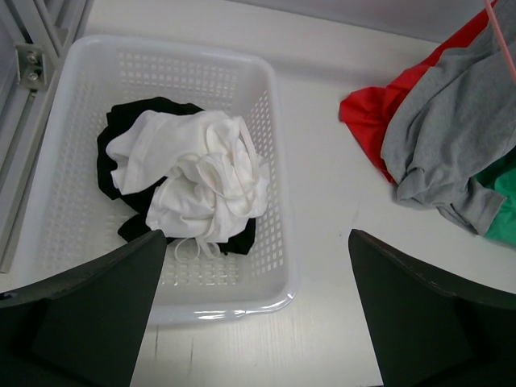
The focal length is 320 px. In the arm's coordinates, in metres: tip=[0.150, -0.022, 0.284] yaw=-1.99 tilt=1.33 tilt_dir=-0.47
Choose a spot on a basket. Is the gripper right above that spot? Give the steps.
Basket: at (72, 222)
Going straight down, the gripper lands at: (213, 304)
Offset right in the picture ≈ -0.169 m
Offset up in the picture ≈ 0.080 m
Picture right, in the arm's axes = (cos(yaw), sin(yaw)) = (cos(-1.99), sin(-1.99)) = (-0.407, -0.913)
Picture up, in the arm's axes = (-sin(yaw), cos(yaw)) = (0.913, -0.407)
Move = offset right × picture right + offset up × picture up = -0.169 × (-0.407, -0.913) + 0.080 × (0.913, -0.407) = (0.142, 0.122) m
Goal = tip + move = (0.150, -0.022) + (0.142, 0.122) = (0.292, 0.100) m
Distance to move = √(0.142² + 0.122²) = 0.187 m
Lined up (within 0.02 m)? 0.187 ≥ 0.02, so no
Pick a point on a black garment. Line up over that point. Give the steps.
Black garment: at (122, 116)
Going straight down, the gripper lands at: (213, 304)
Offset right in the picture ≈ -0.133 m
Offset up in the picture ≈ 0.213 m
Picture right, in the arm's axes = (cos(yaw), sin(yaw)) = (cos(-1.99), sin(-1.99)) = (-0.407, -0.913)
Picture up, in the arm's axes = (-sin(yaw), cos(yaw)) = (0.913, -0.407)
Move = offset right × picture right + offset up × picture up = -0.133 × (-0.407, -0.913) + 0.213 × (0.913, -0.407) = (0.249, 0.035) m
Goal = tip + move = (0.150, -0.022) + (0.249, 0.035) = (0.399, 0.013) m
Distance to move = √(0.249² + 0.035²) = 0.251 m
Lined up before the move (within 0.02 m)? 0.251 ≥ 0.02, so no
